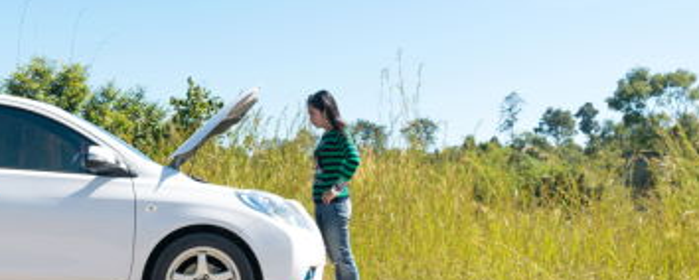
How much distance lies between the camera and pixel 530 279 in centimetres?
1031

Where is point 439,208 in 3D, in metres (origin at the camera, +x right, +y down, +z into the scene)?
(0.95, 0.73, 11.55)

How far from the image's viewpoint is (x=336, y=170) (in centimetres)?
851

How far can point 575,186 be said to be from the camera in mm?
12564

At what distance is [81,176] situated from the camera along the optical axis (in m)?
7.27

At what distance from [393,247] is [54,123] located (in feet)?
15.2

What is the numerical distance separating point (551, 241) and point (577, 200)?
1.28 m

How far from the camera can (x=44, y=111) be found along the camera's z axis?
7.39 metres

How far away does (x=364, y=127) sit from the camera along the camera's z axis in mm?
13628

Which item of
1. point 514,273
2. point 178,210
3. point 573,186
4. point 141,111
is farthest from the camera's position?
point 141,111

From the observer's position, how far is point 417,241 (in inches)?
436

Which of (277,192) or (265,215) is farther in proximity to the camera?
(277,192)

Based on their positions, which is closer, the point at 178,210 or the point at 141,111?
the point at 178,210

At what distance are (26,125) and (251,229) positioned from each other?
179cm

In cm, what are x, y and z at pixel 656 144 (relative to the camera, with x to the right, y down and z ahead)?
(402, 6, 1460)

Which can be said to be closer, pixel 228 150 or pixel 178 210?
pixel 178 210

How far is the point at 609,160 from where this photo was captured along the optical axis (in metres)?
13.6

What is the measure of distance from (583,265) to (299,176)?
3.27 meters

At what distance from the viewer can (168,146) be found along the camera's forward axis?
12.7 m

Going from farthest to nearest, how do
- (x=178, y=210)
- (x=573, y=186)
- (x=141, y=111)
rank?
(x=141, y=111)
(x=573, y=186)
(x=178, y=210)

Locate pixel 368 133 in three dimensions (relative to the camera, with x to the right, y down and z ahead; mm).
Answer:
(220, -86, 13232)

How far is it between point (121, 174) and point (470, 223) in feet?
16.4

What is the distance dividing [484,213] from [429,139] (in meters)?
1.66
